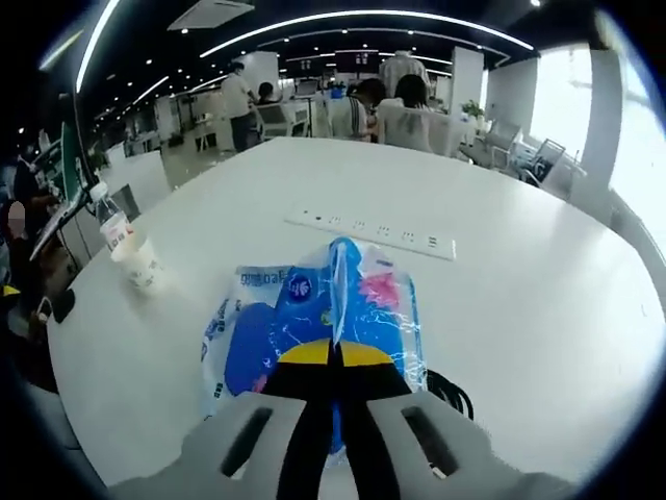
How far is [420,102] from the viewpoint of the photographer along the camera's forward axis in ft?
3.613

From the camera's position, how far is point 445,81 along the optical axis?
353.2 cm

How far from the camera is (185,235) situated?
352 millimetres

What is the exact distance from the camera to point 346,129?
5.172ft

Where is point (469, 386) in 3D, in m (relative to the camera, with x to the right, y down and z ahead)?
(0.134, 0.141, 0.156)

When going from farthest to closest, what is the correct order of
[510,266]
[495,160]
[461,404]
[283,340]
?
[495,160] → [510,266] → [461,404] → [283,340]

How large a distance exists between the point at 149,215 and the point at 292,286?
0.571 meters

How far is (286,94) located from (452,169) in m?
3.311

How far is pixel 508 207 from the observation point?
17.15 inches

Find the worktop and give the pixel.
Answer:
(541, 302)

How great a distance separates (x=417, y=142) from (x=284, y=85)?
2.882 metres

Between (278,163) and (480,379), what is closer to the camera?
(480,379)

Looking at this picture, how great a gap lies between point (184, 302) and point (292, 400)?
259 mm

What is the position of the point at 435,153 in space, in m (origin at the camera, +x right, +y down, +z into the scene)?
(0.559, -0.519, 1.075)

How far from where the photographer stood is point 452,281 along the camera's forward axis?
26.7cm

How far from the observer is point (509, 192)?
1.704 ft

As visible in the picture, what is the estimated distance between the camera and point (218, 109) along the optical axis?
3705 millimetres

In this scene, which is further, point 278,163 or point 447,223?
point 278,163
